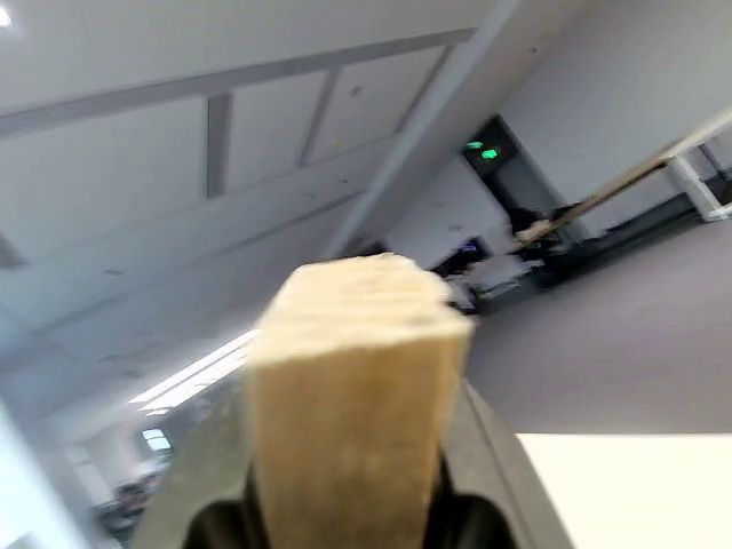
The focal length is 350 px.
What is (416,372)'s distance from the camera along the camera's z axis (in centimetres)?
5.0

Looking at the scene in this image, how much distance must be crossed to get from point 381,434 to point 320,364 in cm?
1.5

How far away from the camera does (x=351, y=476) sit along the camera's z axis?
56 mm

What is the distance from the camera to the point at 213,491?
59mm

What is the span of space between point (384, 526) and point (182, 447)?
42 mm

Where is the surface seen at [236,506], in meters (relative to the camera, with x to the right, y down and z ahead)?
(-0.021, 0.034, 0.058)

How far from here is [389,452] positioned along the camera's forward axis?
55mm

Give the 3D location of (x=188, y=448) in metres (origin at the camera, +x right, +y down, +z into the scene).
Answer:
(-0.034, 0.029, 0.067)

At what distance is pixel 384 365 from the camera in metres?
0.050

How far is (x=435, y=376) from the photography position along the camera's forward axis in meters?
0.050

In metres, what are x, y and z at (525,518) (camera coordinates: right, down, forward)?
(0.024, 0.032, 0.051)

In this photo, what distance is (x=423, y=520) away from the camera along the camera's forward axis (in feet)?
0.194

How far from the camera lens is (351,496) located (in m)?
0.058

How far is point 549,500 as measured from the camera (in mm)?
56

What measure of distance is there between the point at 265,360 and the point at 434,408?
0.026 metres

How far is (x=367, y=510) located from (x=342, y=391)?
23mm

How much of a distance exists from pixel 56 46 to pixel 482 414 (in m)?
1.965

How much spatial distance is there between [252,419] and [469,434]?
39 millimetres
